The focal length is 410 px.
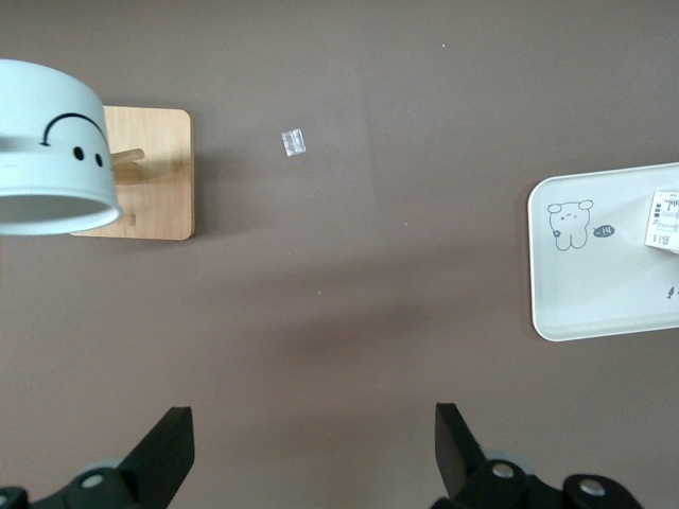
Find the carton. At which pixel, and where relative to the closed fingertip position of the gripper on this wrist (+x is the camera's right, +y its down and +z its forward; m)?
[663, 222], offset (0.415, -0.109, 0.349)

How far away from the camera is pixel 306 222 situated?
20.81 inches

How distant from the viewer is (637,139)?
51.7cm

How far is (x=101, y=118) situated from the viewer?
282 millimetres

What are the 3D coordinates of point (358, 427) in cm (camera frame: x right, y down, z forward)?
(2.1, 23.7, 57.6)

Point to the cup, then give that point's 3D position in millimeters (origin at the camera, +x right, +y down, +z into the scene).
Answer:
(48, 148), at (-173, -65, 239)

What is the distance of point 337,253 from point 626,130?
0.398 meters

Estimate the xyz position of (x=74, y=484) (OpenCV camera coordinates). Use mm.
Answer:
(-68, 57, 103)

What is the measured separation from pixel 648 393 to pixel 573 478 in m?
0.619

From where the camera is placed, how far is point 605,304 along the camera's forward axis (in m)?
0.550

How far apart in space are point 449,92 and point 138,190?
0.403 metres

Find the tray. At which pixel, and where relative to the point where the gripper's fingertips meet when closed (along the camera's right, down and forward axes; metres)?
(593, 276), offset (0.344, -0.039, 0.379)

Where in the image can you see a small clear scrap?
(292, 142)

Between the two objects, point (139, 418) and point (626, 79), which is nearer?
point (626, 79)

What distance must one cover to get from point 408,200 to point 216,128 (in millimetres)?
257

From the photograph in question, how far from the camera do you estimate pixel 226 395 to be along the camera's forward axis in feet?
1.854

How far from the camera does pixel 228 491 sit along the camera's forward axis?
1.936 ft

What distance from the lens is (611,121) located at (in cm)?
51.3

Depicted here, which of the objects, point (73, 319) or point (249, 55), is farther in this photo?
point (73, 319)

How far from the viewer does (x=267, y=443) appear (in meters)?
0.578
